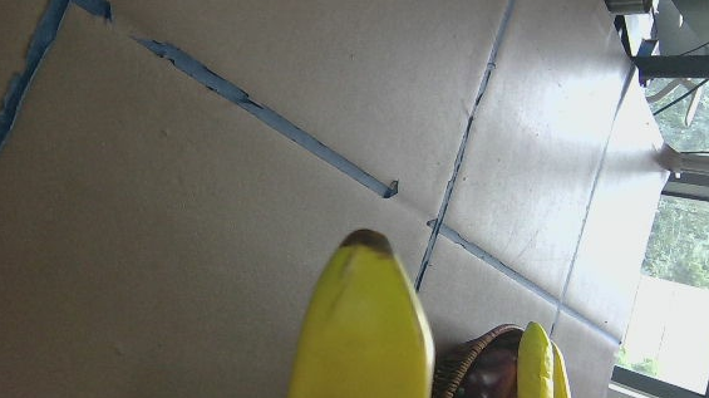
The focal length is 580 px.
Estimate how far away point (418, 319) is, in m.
0.127
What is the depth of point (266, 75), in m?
0.377
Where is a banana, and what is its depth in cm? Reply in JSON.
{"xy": [360, 384], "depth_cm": 12.2}
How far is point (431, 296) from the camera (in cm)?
57.4
